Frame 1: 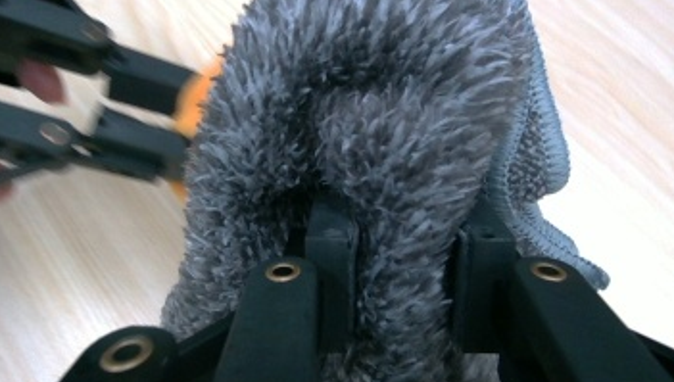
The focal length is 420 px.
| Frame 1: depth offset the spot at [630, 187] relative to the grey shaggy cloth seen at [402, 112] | 154 mm |
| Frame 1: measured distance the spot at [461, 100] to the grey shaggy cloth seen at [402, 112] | 11 mm |
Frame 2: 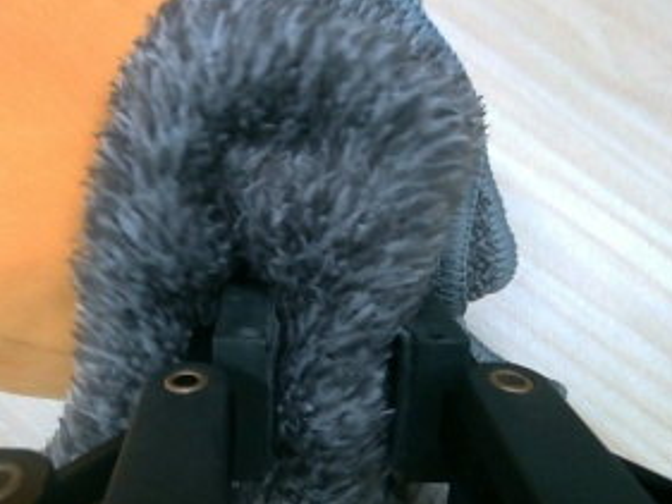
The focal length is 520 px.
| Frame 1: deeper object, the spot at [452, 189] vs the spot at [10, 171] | the spot at [10, 171] |
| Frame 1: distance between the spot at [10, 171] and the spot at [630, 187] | 284 mm |
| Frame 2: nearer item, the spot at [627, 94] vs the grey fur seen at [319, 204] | the grey fur seen at [319, 204] |
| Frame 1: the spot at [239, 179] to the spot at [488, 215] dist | 52 mm |
